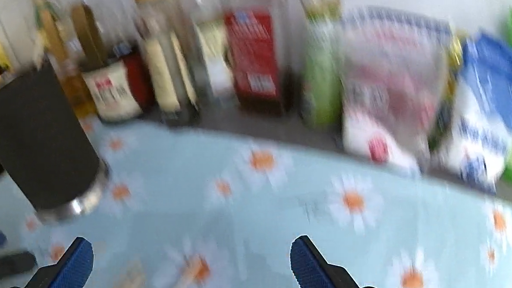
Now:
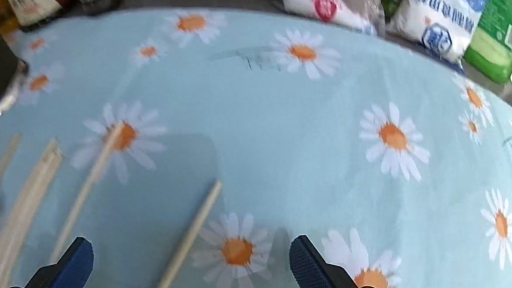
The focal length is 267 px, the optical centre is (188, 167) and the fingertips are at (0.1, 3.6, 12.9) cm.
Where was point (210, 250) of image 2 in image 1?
out of view
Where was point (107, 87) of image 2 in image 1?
[186, 216]
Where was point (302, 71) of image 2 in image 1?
[350, 226]
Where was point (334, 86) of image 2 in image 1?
[374, 236]
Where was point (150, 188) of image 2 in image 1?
out of view
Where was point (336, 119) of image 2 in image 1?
[369, 270]
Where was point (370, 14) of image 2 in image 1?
[417, 153]
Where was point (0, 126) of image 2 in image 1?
[83, 225]
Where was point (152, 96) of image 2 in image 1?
[225, 236]
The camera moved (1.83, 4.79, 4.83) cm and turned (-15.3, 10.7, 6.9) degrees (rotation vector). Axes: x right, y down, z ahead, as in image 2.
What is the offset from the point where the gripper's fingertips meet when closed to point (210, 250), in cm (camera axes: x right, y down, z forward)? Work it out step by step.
In image 1: out of view, so can't triangulate
Estimated depth ≈ 12.6 cm
Right of the camera ≈ 1.1 cm
Down from the camera ≈ 4.1 cm
Offset = (right, down, depth) − fingertips = (1.1, 4.1, 12.6) − (0.1, 3.6, 12.9) = (1.0, 0.5, -0.3) cm
Would the fingertips close on that exact spot? yes
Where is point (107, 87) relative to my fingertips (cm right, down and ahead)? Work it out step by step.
In image 1: (186, 216)
Lens distortion: too large to triangulate
Estimated depth ≈ 19.8 cm
Right of the camera ≈ -6.4 cm
Down from the camera ≈ -6.4 cm
Offset = (right, down, depth) − fingertips = (-6.4, -6.4, 19.8) − (0.1, 3.6, 12.9) = (-6.5, -10.0, 6.9) cm
Would the fingertips close on that exact spot? no
